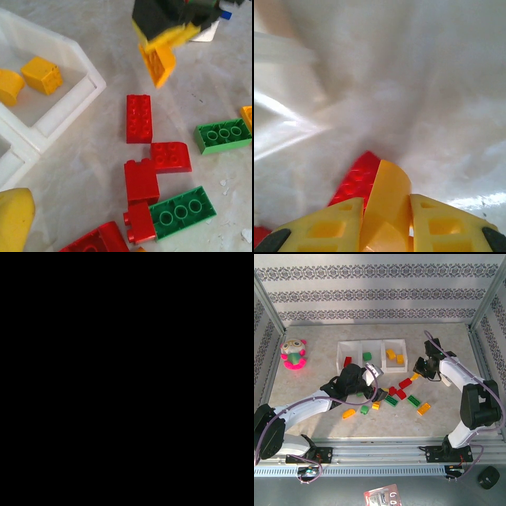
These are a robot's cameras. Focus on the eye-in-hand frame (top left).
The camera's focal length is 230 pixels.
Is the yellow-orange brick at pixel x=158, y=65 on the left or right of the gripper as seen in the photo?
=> right
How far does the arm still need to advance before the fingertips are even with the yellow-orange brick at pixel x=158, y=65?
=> 7.3 in
